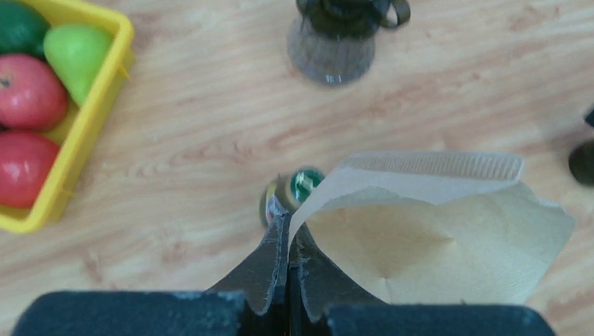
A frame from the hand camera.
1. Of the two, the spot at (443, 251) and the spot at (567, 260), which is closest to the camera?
The spot at (443, 251)
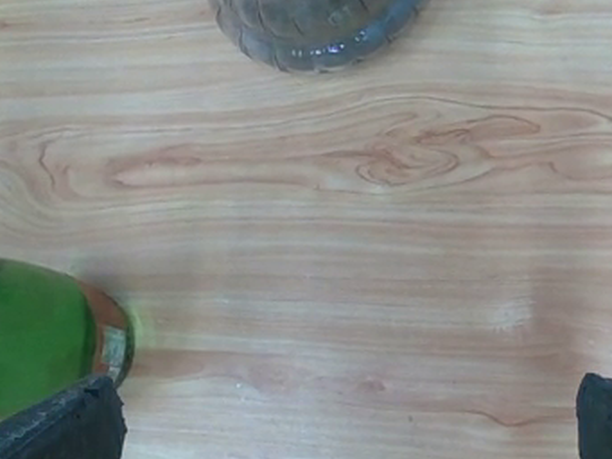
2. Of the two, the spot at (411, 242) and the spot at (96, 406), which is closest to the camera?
The spot at (96, 406)
